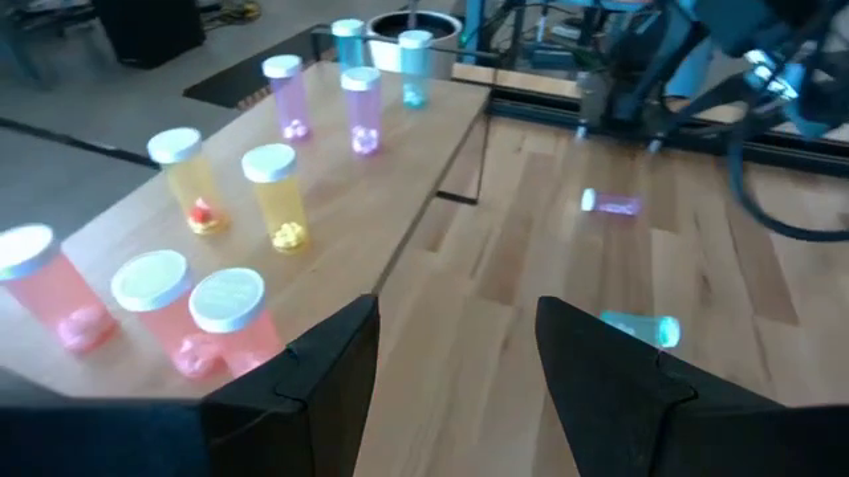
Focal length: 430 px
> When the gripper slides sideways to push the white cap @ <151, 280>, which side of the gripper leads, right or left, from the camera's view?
Left
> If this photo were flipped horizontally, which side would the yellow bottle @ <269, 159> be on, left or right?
Right
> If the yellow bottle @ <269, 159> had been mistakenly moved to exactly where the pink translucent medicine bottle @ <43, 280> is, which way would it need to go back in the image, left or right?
Right
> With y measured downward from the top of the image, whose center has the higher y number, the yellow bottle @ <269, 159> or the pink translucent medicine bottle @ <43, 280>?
The pink translucent medicine bottle
